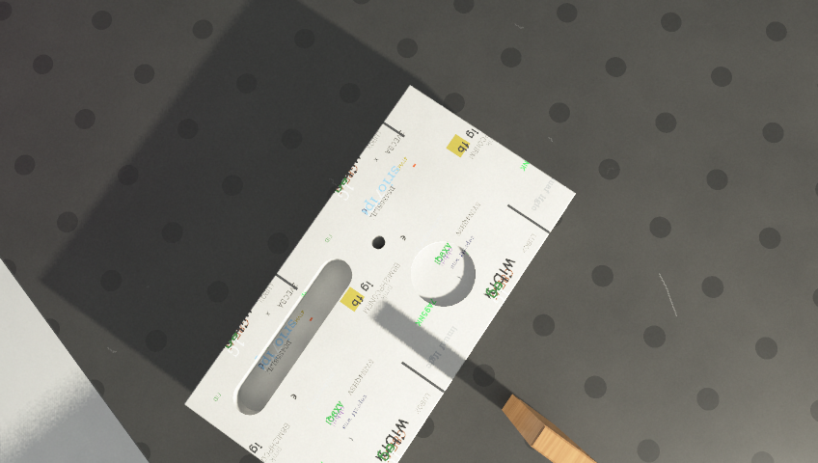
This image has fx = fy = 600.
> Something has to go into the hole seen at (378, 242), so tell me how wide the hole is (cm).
0.7
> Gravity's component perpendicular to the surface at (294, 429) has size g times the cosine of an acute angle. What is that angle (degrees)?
0
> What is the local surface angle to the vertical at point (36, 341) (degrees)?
90
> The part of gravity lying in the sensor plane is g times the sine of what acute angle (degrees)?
7
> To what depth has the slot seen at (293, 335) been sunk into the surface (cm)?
1.2
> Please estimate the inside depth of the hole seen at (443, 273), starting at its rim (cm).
0.3
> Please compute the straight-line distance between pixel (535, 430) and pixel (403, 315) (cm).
8.7
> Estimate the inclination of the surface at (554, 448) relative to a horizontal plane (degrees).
0
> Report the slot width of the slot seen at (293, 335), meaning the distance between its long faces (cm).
1.8
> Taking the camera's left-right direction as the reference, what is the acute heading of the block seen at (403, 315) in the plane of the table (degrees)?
56
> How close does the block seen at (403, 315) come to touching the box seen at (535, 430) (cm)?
4.0
